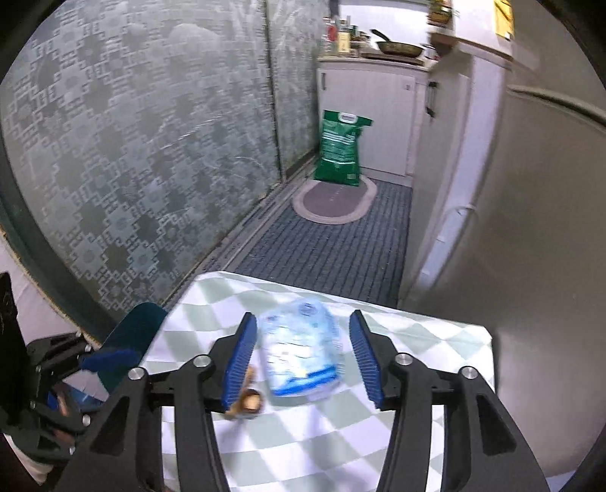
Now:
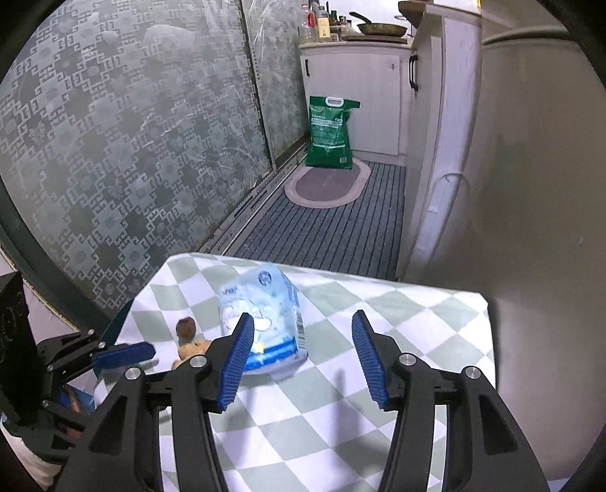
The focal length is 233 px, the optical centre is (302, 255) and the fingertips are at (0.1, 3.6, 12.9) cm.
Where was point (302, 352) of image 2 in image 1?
[341, 377]
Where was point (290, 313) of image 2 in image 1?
[331, 343]
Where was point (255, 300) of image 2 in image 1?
[296, 329]
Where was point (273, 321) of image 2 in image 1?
[314, 349]
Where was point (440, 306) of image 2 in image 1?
[453, 339]
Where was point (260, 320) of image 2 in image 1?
[300, 347]
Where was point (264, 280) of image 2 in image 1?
[306, 311]
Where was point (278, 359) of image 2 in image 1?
[319, 384]
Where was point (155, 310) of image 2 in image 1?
[188, 330]
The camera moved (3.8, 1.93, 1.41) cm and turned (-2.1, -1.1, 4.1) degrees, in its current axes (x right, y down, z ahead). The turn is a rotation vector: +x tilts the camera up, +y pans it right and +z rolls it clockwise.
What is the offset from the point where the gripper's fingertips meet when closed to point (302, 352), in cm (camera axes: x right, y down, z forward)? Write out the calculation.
In image 1: (341, 377)
Lens distortion: too large to triangulate
Estimated depth ~ 14.3 cm
Right of the camera ~ 0.0 cm
Down from the camera ~ 6.4 cm
From the fingertips = (right, down, depth) - fingertips = (0.0, 6.4, 14.3) - (0.1, 3.6, 12.9) = (-0.1, 2.8, 1.4) cm
Between the fingers? no
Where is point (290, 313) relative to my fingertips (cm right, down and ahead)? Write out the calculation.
In image 1: (331, 343)
Lens distortion: small
Corrected for the turn = (331, 343) rotated by (2.1, 1.1, -4.1) degrees = (341, 331)
Disparity in x = 341 - 290 = 51 px
Pixels from centre = 341 - 302 = 39 px
Depth = (focal length * move right - pixels from centre * move ahead) / disparity = (233 * 3.8 - 39 * 1.41) / 51 = (885.4 - 54.99) / 51 = 830.41 / 51 = 16.3 cm
Right of the camera = (x - centre x) * depth / focal length = (290 - 302) * 16.3 / 233 = -0.8 cm
Down from the camera = (y - centre y) * depth / focal length = (313 - 255) * 16.3 / 233 = 4.1 cm
From the fingertips = (right, down, depth) - fingertips = (-0.8, 4.1, 16.3) - (0.1, 3.6, 12.9) = (-0.9, 0.5, 3.4) cm
Between the fingers? no
